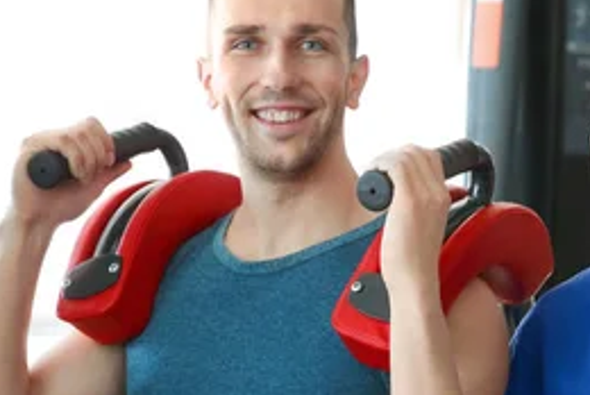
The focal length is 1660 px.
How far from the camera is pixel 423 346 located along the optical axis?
1.46m

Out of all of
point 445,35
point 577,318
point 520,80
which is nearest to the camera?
point 577,318

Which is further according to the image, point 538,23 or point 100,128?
point 538,23

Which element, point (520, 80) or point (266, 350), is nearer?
point (266, 350)

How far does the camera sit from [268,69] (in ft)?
5.52

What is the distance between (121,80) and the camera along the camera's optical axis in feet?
17.1

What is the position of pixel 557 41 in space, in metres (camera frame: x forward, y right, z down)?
(2.66, 0.42, -0.25)

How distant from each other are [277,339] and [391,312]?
211mm

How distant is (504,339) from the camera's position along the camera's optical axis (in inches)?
65.0

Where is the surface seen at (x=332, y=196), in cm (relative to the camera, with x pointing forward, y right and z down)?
(175, 4, 0)

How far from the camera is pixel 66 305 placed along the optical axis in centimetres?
173

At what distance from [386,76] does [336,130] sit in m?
4.59

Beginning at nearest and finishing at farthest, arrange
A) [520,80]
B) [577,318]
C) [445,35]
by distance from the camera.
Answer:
1. [577,318]
2. [520,80]
3. [445,35]

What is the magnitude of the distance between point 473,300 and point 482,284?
1.2 inches

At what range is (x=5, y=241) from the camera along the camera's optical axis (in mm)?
1744

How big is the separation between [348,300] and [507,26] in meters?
1.07

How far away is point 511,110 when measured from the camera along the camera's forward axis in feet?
8.28

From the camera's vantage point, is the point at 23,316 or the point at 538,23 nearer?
the point at 23,316

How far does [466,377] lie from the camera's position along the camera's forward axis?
160 cm

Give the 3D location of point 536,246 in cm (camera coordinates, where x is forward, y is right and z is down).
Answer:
(173, 25, 5)

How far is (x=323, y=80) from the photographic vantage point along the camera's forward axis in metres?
1.70

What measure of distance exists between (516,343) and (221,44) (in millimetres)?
432

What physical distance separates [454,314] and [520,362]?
95 millimetres
